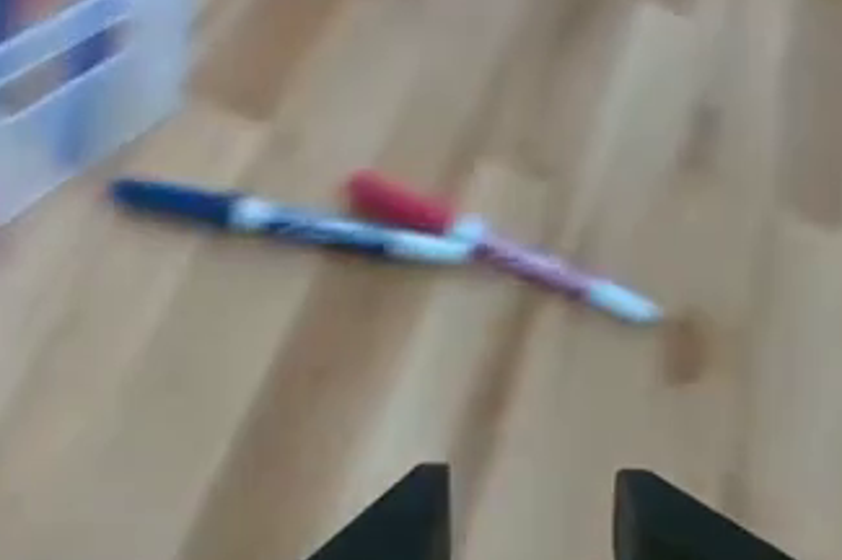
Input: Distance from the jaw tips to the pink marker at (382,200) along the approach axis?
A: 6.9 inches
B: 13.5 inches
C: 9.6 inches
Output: C: 9.6 inches
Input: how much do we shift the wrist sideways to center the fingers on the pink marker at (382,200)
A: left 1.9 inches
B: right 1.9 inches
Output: A: left 1.9 inches
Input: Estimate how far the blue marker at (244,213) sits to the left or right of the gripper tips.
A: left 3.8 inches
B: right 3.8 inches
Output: A: left 3.8 inches
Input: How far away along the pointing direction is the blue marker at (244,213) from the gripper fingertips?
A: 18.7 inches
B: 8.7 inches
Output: B: 8.7 inches
